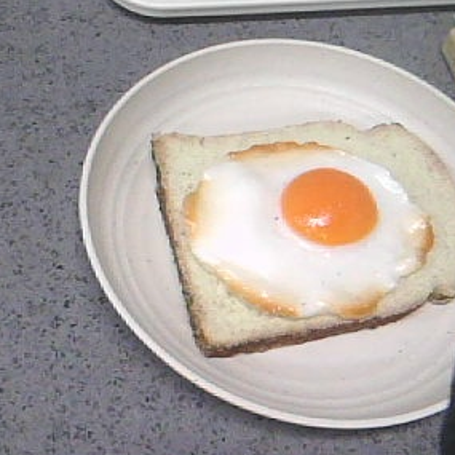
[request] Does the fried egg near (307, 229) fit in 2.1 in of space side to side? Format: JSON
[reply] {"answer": false}
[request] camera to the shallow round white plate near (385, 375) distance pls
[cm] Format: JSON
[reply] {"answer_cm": 32}
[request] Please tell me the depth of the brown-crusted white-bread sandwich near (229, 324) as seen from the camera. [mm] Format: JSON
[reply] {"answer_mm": 307}
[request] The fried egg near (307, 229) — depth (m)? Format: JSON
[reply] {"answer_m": 0.33}
